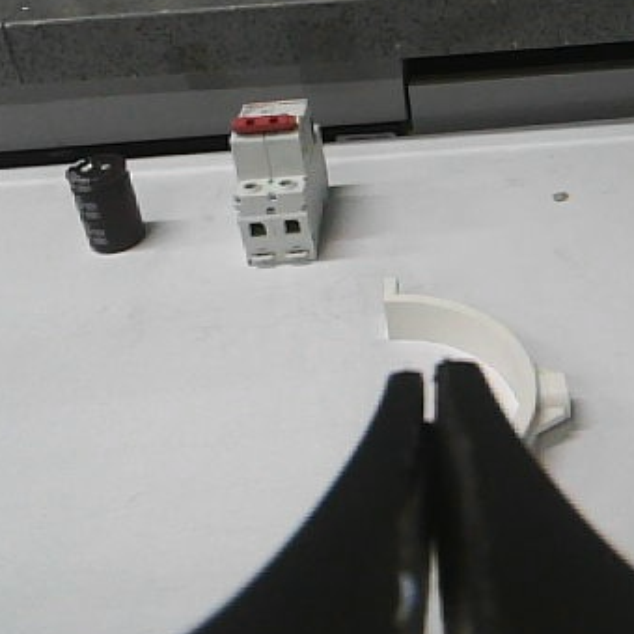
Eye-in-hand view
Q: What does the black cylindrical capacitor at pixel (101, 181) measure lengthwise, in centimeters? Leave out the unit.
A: 5.2
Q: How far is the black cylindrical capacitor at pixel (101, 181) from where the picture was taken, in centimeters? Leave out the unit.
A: 47.8
